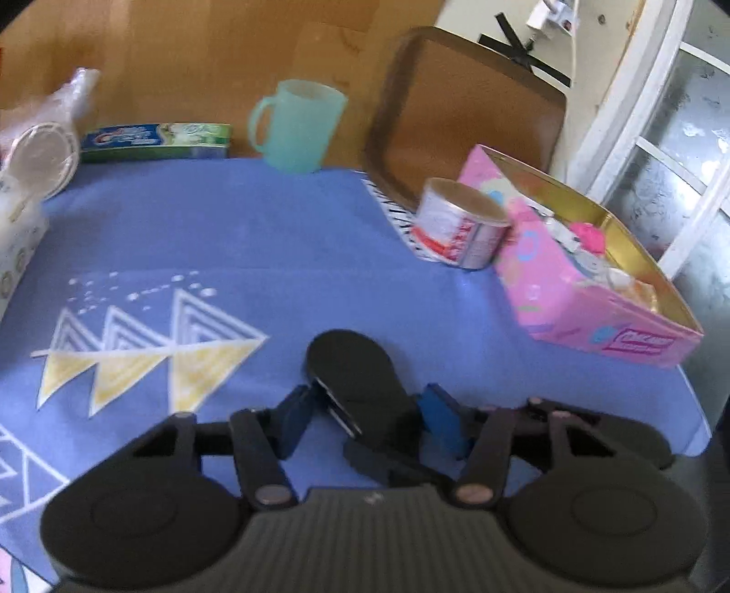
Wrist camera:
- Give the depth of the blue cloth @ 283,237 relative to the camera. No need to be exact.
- Around 0.26 m
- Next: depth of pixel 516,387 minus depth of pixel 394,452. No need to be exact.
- Around 0.07 m
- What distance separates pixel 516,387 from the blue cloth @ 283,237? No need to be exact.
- Around 0.20 m
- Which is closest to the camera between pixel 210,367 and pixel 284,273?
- Pixel 210,367
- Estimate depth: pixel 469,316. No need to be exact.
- Around 0.25 m
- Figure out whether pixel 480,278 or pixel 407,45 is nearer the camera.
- Pixel 480,278
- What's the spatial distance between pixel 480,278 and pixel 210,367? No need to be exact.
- Around 0.23 m
